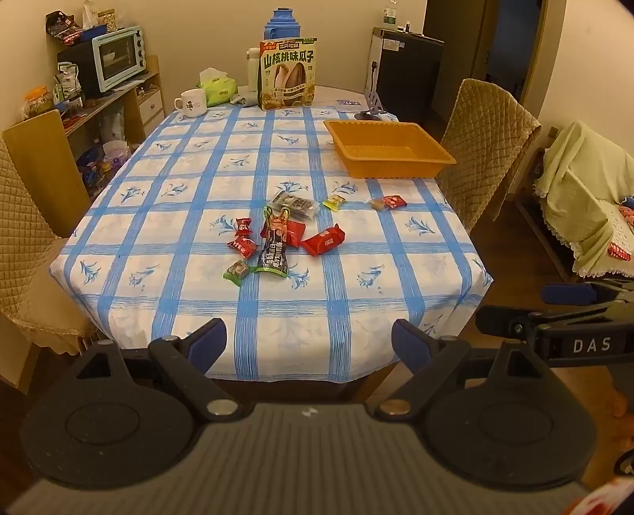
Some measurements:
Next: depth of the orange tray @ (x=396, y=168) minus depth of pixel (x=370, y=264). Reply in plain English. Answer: That's about 15.5 centimeters.
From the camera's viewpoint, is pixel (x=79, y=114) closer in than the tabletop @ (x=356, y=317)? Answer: No.
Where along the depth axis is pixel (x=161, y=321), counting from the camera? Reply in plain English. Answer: Its depth is about 36.9 centimeters.
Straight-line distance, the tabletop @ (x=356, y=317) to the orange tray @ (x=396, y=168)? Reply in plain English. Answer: Somewhere around 37.6 centimeters.
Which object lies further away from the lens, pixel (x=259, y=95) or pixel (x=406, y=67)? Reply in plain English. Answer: Pixel (x=406, y=67), I'd say.
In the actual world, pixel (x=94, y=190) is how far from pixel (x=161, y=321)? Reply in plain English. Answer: 105.0 centimeters
